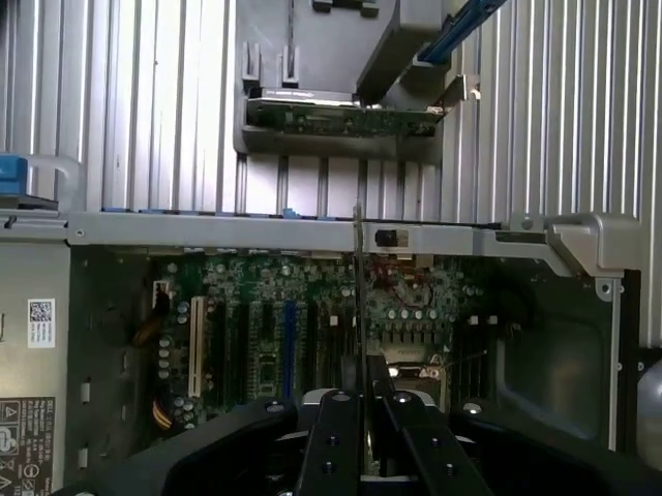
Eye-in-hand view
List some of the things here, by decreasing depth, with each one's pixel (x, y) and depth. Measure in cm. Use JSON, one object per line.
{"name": "blue plastic part", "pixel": [290, 309], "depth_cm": 37.0}
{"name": "blue plastic part", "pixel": [442, 56], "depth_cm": 35.9}
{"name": "green expansion card", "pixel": [286, 111], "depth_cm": 32.5}
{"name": "metal computer case", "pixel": [565, 373], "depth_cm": 31.0}

